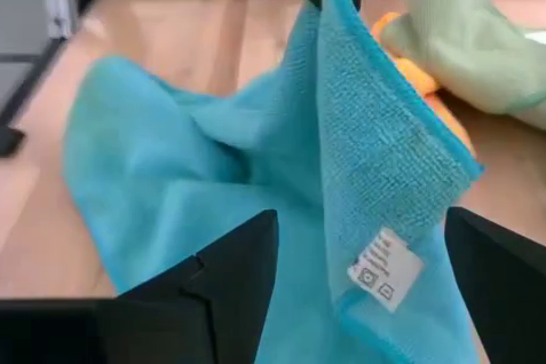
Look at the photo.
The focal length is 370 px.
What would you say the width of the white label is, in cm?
Something like 2.3 centimeters.
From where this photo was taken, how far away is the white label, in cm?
13.6 centimeters.
